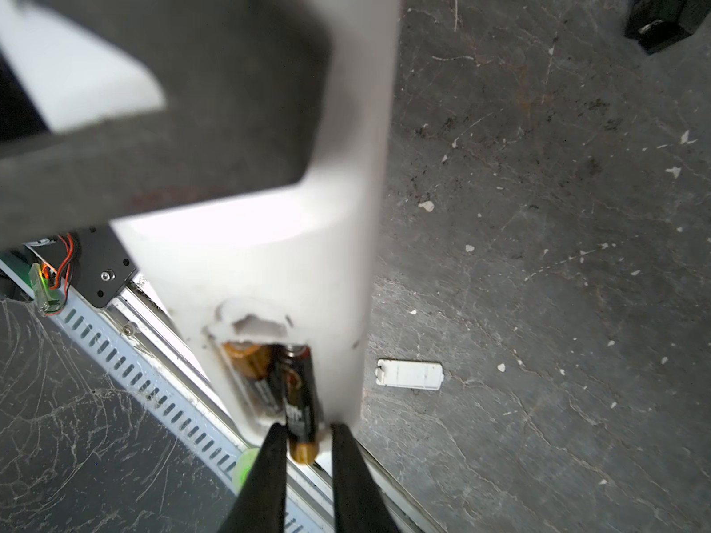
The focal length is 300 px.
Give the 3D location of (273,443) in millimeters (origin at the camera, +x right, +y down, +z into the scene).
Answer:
(-22, 45, 78)

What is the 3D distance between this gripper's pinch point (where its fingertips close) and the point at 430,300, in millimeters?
214

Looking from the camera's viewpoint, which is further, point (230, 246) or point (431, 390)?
point (431, 390)

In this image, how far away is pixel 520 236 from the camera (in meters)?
0.286

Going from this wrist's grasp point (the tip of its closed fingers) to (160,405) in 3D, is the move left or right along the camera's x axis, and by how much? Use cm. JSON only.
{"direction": "left", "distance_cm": 18.4}

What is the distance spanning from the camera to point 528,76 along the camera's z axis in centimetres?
26.4

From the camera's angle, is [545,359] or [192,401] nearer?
[192,401]

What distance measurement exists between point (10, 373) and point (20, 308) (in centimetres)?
7.1

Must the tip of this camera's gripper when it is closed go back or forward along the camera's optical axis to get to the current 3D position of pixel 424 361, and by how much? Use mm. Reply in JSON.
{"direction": "forward", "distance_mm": 205}

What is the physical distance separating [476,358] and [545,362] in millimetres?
64

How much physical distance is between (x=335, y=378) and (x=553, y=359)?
30.6 cm

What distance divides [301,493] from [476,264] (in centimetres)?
27.9

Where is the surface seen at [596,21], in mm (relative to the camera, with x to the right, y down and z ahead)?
(181, -176, 262)

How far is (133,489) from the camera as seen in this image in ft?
0.950

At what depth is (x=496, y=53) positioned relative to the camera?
0.258 m

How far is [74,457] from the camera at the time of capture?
278 mm

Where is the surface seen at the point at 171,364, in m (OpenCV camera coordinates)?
(-0.184, 0.092, 0.273)

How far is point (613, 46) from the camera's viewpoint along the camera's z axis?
267mm

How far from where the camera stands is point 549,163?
278 millimetres

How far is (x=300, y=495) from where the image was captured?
308mm

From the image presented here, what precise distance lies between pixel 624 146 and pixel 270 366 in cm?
33.6

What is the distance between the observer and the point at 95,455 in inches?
11.00

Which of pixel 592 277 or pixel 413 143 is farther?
pixel 592 277

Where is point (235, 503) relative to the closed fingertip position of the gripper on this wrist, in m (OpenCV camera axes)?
(-0.009, -0.004, -0.033)

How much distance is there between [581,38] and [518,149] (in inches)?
3.33
